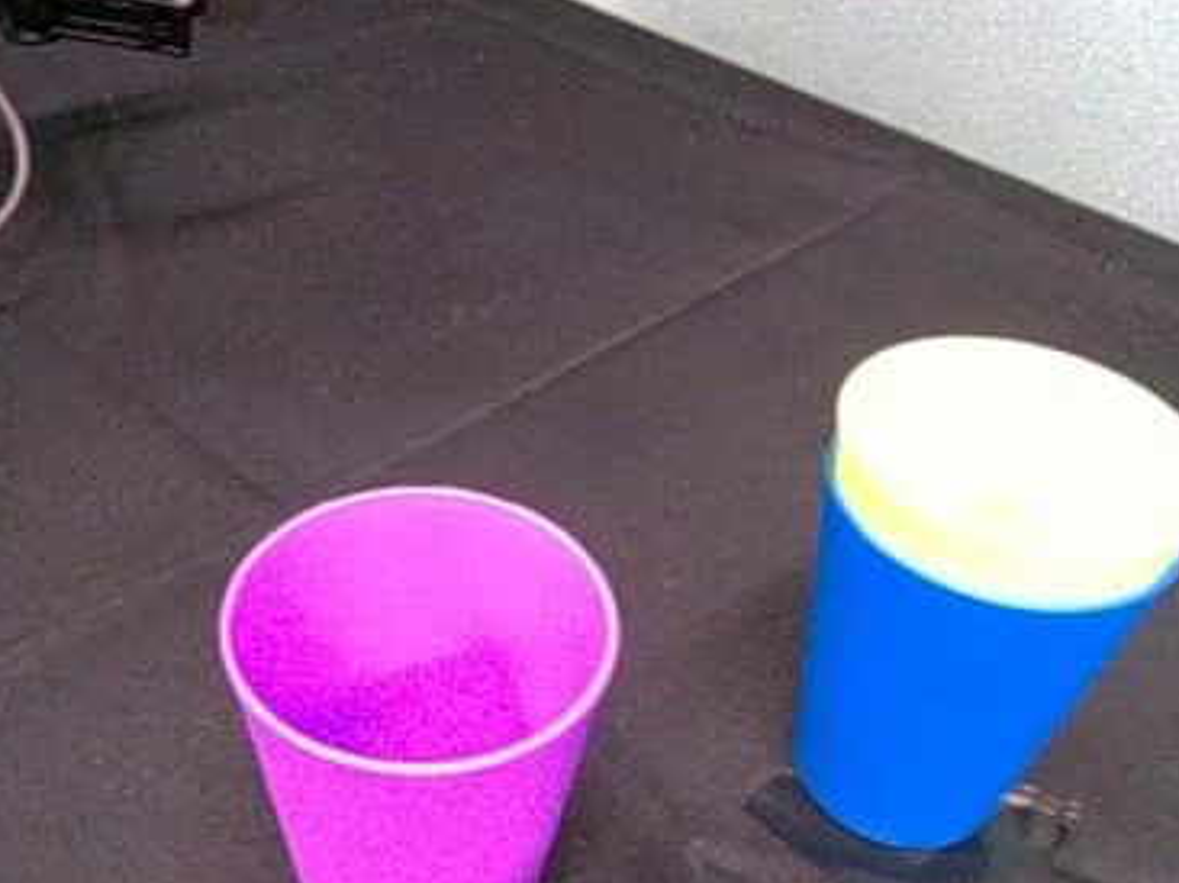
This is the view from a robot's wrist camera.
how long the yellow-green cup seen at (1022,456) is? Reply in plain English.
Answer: The true length of the yellow-green cup seen at (1022,456), not its pixel size, is 10.2 cm.
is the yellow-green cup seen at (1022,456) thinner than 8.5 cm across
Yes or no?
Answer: Yes
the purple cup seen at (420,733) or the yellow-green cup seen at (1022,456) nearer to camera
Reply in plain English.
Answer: Of the two, the purple cup seen at (420,733) and the yellow-green cup seen at (1022,456), the one nearest the camera is the yellow-green cup.
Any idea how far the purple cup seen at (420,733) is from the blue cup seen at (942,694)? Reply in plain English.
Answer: The estimated distance from the blue cup seen at (942,694) to the purple cup seen at (420,733) is 10.3 cm.
